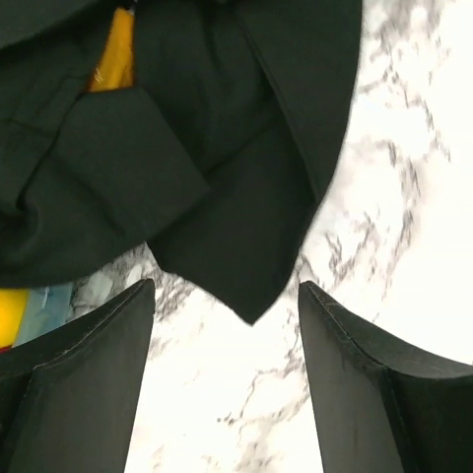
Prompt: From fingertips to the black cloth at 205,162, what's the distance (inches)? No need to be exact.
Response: 6

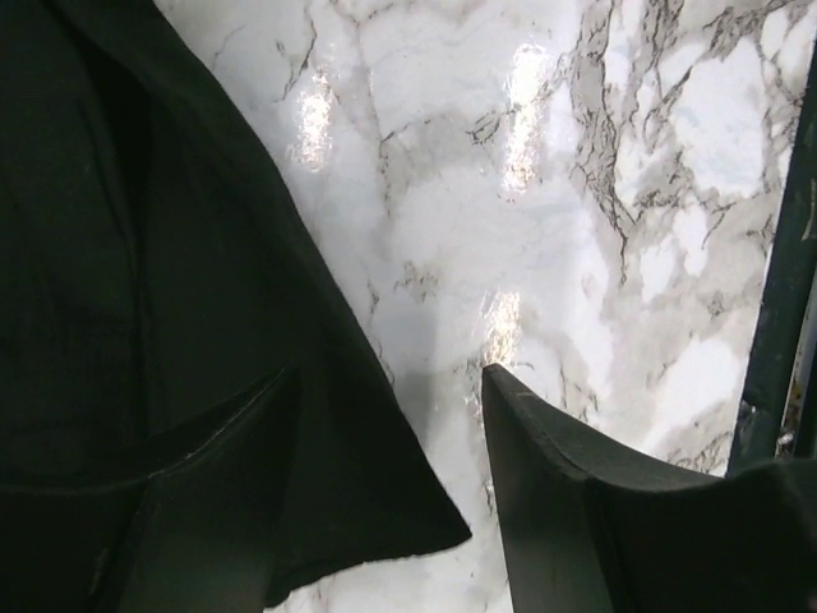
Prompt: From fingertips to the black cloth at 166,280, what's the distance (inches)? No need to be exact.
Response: 4

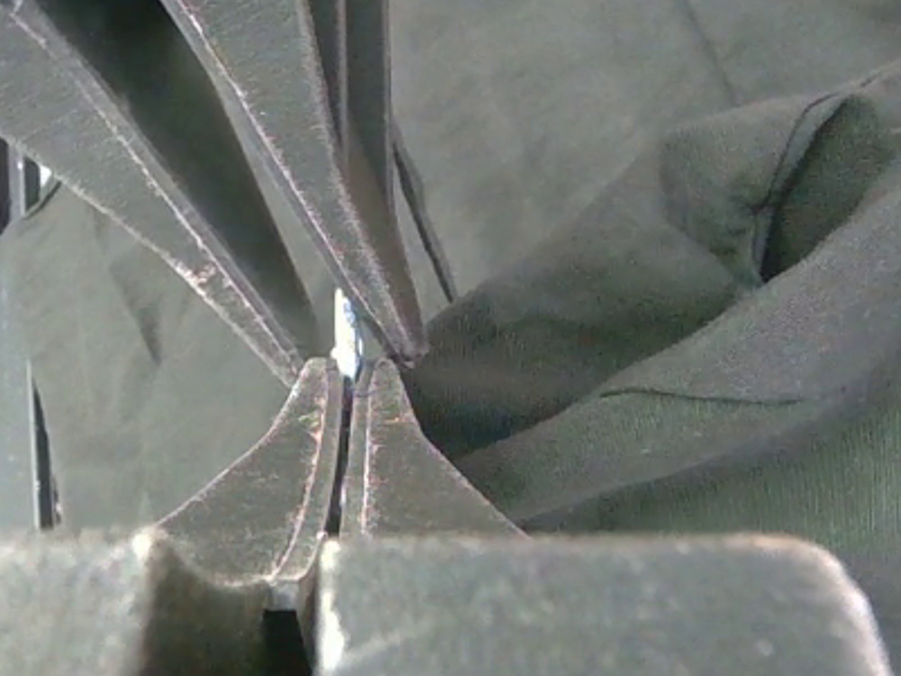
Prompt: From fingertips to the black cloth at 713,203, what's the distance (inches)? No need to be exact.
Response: 4

